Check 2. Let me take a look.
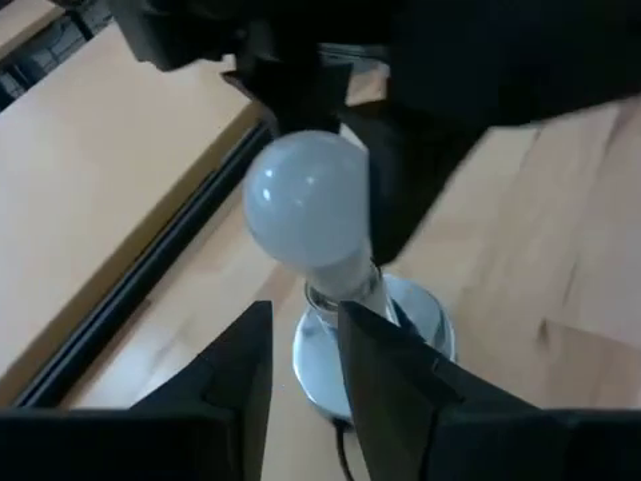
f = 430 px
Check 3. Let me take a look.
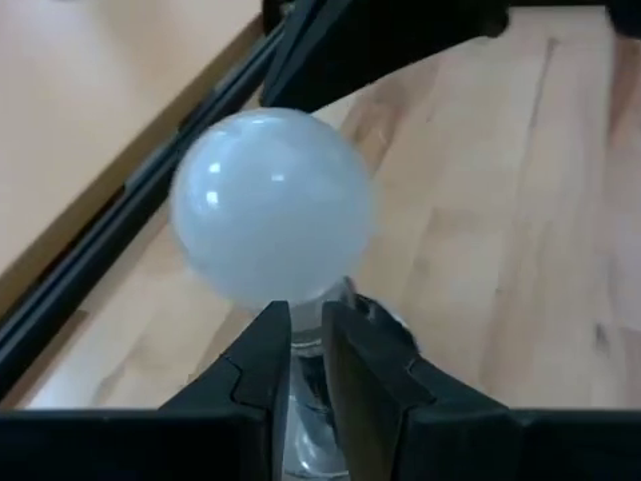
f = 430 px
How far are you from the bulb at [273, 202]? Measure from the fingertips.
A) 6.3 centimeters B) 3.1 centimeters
B
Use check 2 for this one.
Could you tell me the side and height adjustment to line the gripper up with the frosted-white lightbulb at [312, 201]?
right by 0.6 centimeters, up by 1.7 centimeters
